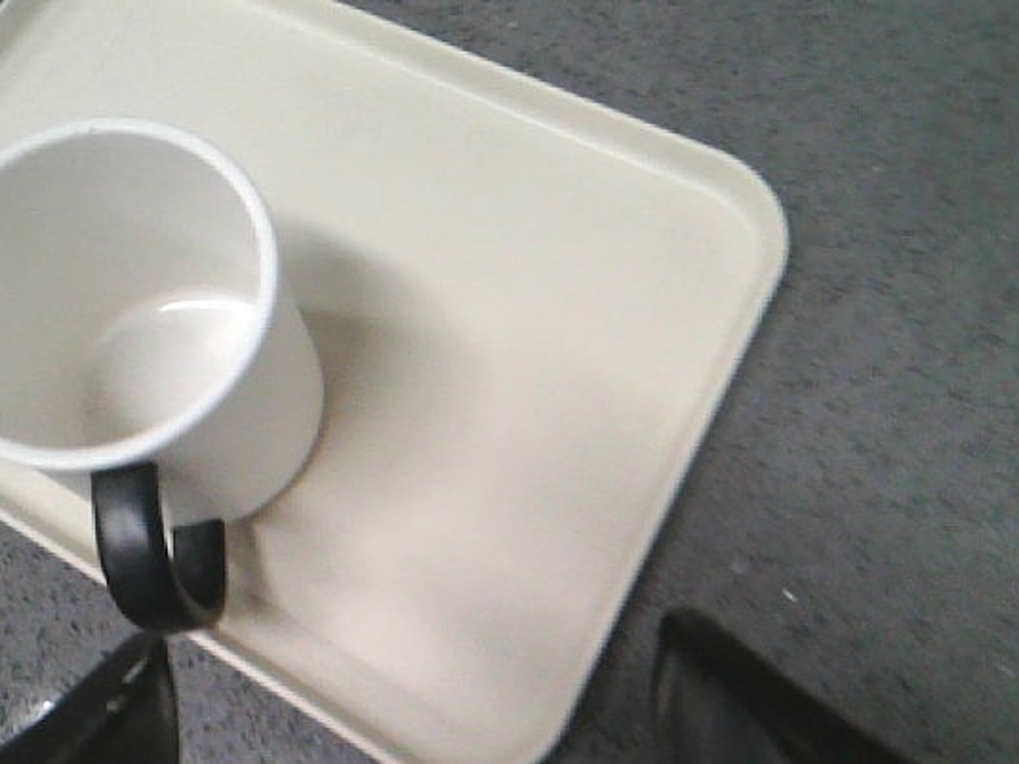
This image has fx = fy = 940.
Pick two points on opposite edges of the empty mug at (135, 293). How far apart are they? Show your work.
True size ≈ 9.5 cm
Endpoints: (68, 475), (194, 139)
Size in the image = √((194 - 68)² + (475 - 139)²) = 359 px
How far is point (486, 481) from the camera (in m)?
0.296
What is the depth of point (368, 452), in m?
0.303
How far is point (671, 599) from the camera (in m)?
0.279
